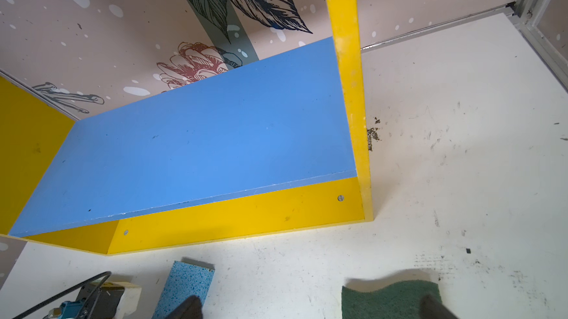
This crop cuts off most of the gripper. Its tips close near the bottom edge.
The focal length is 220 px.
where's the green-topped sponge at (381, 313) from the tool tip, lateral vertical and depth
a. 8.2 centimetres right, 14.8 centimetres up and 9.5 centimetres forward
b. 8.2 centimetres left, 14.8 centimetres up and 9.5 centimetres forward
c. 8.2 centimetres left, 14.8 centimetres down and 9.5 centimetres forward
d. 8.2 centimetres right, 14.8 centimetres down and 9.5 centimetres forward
d. 8.2 centimetres right, 14.8 centimetres down and 9.5 centimetres forward
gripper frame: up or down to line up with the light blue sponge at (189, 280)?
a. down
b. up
a. down
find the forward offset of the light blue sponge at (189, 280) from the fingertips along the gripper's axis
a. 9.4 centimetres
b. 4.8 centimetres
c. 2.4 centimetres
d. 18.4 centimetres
d. 18.4 centimetres
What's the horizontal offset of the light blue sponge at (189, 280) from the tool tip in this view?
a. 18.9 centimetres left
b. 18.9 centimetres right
a. 18.9 centimetres left
